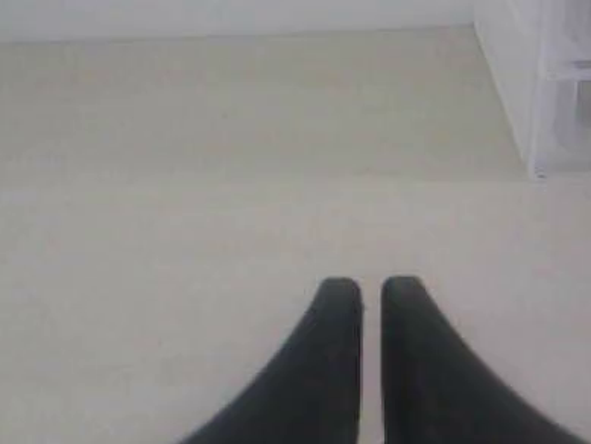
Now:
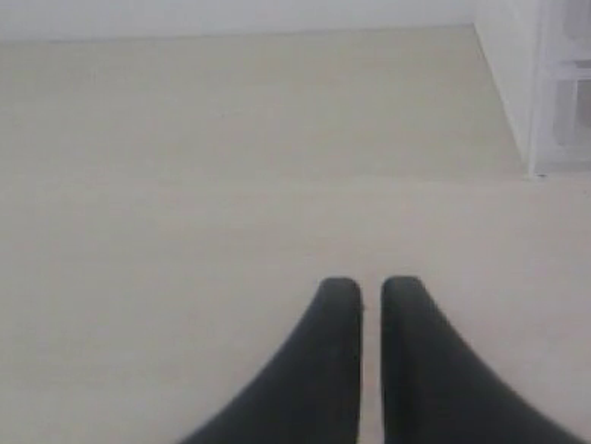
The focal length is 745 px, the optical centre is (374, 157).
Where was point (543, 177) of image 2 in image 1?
[543, 177]
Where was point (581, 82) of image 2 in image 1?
[581, 83]
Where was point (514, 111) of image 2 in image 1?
[514, 112]
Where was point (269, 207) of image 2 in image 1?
[269, 208]
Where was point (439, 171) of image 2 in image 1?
[439, 171]
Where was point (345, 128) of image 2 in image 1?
[345, 129]
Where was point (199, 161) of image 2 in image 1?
[199, 162]
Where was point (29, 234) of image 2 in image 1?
[29, 235]
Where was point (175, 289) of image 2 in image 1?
[175, 290]
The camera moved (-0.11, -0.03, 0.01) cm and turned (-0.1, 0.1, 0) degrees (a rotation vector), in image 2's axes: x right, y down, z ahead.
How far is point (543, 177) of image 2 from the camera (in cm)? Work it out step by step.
Match in image 1: (543, 177)
Lens distortion: small
Corrected for the turn = (543, 177) rotated by (0.1, -0.1, 0) degrees = (542, 176)
Disparity in x = 542 − 543 = -1 px, too small to triangulate
Depth by eye ≈ 47.1 cm
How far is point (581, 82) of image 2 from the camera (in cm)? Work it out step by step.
Match in image 1: (581, 83)
Lens distortion: small
Corrected for the turn = (581, 83) rotated by (0.1, -0.1, 0) degrees = (580, 82)
Disparity in x = 580 − 581 = -1 px, too small to triangulate
Depth by eye ≈ 44.7 cm
